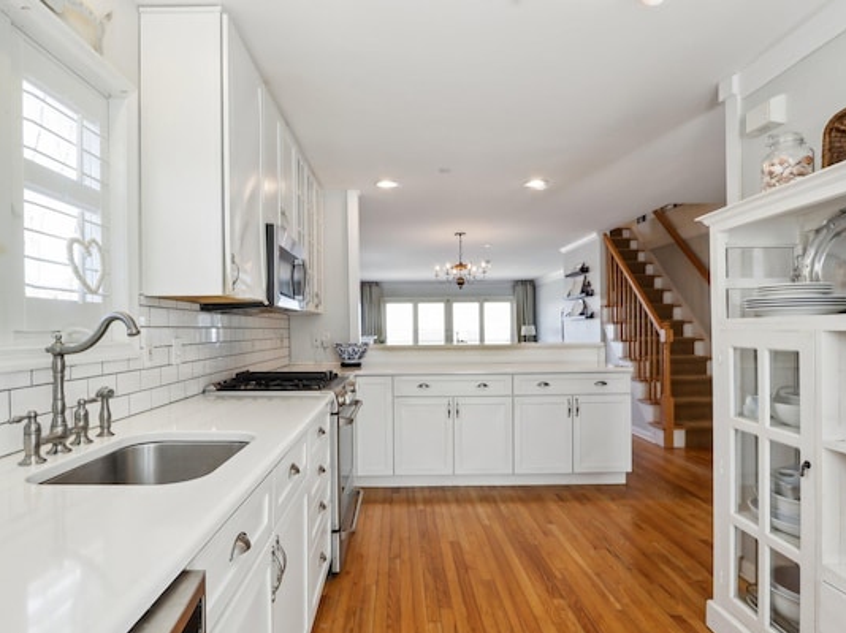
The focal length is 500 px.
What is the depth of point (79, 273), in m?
1.524
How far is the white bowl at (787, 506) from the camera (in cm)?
160.3
